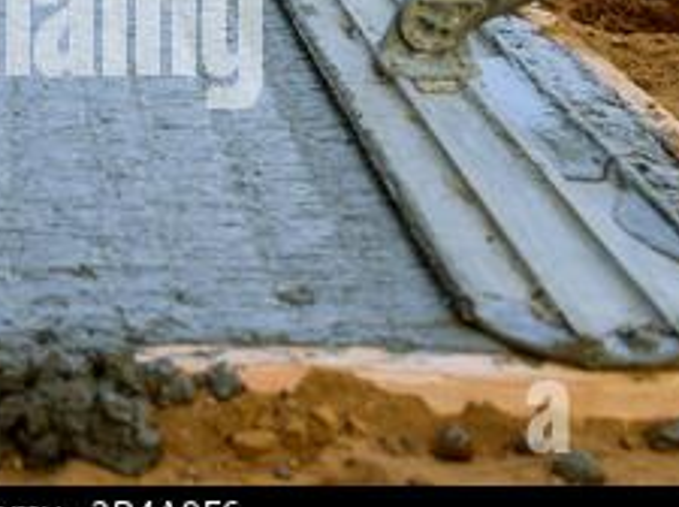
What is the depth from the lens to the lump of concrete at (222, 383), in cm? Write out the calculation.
Opposite edges: (207, 367), (236, 397)
Physical size across the line of sight ≈ 6.0 cm
Size in the image = sqrt((236 - 207)^2 + (397 - 367)^2) = 42 px
Focal length ≈ 1670 px
Depth = focal length * physical size / size in the image = 1670 * 6.0 / 42 = 238.6 cm
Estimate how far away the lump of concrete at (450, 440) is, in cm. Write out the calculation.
Opposite edges: (430, 445), (475, 445)
Physical size across the line of sight ≈ 6.3 cm
Size in the image = 475 - 430 = 45 px
Depth = focal length * physical size / size in the image = 1670 * 6.3 / 45 = 233.8 cm
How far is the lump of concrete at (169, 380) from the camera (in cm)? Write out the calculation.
Opposite edges: (144, 384), (196, 385)
Physical size across the line of sight ≈ 7.4 cm
Size in the image = sqrt((196 - 144)^2 + (385 - 384)^2) = 52 px
Depth = focal length * physical size / size in the image = 1670 * 7.4 / 52 = 237.7 cm
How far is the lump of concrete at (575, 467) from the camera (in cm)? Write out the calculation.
Opposite edges: (549, 468), (605, 470)
Physical size across the line of sight ≈ 7.6 cm
Size in the image = sqrt((605 - 549)^2 + (470 - 468)^2) = 56 px
Depth = focal length * physical size / size in the image = 1670 * 7.6 / 56 = 226.6 cm
